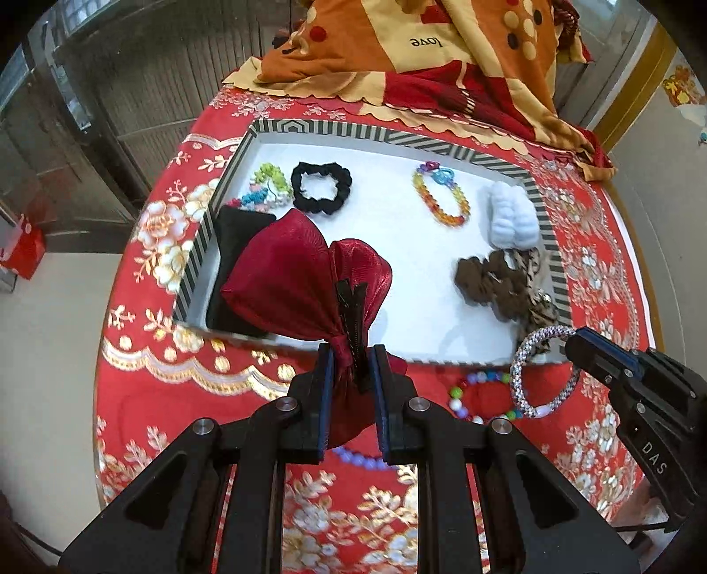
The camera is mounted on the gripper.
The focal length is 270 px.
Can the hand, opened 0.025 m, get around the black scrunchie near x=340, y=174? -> No.
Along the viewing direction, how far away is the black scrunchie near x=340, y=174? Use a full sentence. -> In this image, the depth of the black scrunchie near x=340, y=174 is roughly 0.249 m.
